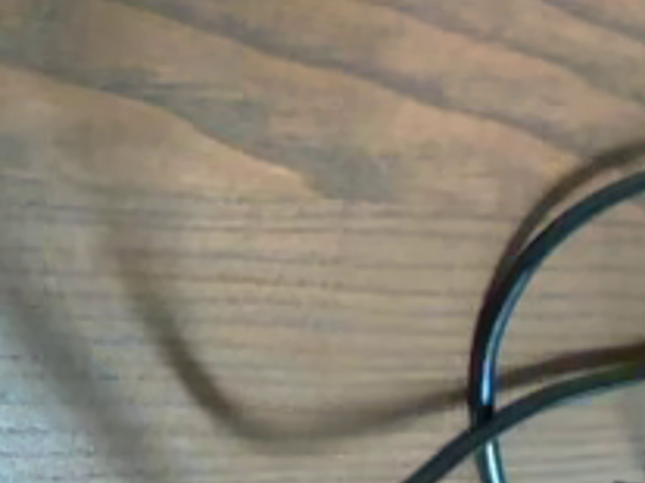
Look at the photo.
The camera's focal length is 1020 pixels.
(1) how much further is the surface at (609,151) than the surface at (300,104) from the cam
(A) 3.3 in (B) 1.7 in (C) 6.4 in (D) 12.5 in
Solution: B
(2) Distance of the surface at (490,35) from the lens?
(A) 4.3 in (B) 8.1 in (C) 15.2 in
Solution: B
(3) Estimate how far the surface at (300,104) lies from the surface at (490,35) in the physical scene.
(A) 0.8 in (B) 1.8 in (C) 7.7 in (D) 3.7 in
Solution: B
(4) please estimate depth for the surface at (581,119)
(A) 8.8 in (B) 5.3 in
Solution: A
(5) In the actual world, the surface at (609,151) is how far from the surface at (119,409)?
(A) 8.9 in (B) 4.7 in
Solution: B
